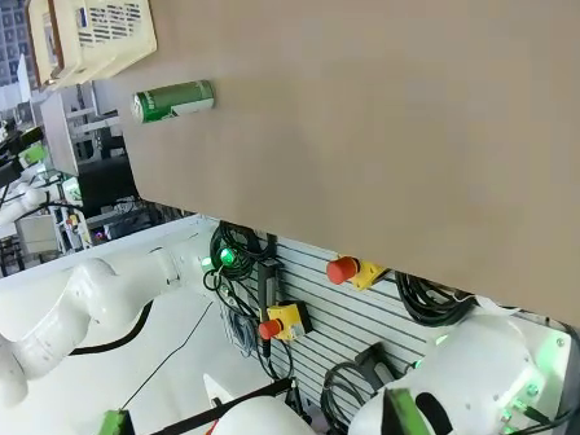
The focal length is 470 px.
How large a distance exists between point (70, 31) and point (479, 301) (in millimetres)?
822

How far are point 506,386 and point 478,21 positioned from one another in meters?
0.43

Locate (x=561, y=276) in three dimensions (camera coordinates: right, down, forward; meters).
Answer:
(0.258, 0.050, 0.395)

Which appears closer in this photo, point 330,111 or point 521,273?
point 521,273

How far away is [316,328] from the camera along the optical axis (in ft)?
3.26

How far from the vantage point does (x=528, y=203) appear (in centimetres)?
41.4

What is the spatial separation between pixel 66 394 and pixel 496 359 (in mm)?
1370

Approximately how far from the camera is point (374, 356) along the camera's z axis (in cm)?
79.3

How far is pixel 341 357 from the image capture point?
92.3 cm

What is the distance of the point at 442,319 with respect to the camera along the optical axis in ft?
2.08

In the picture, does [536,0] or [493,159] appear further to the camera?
[493,159]

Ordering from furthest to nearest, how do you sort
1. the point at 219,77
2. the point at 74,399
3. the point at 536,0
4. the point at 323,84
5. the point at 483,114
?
the point at 74,399, the point at 219,77, the point at 323,84, the point at 483,114, the point at 536,0

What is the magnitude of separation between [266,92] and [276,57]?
63mm

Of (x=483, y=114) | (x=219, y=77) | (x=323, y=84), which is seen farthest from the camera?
(x=219, y=77)

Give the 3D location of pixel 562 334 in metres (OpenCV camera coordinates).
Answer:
(0.342, 0.137, 0.508)

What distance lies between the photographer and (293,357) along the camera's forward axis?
1138 millimetres

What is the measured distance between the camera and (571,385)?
1.685 ft

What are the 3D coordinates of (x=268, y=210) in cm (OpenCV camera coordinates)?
(-3.5, -1.2, 78.0)

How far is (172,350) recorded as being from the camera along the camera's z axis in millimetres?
1580

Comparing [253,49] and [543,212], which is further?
[253,49]

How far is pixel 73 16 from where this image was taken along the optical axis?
0.77 meters

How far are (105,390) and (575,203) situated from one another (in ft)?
4.97

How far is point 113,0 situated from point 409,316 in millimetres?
774
